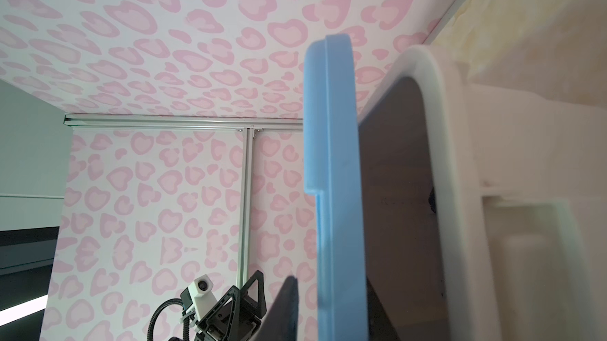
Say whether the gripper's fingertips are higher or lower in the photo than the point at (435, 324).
Higher.
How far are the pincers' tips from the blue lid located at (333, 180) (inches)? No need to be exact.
2 inches.
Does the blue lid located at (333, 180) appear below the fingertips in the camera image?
No.
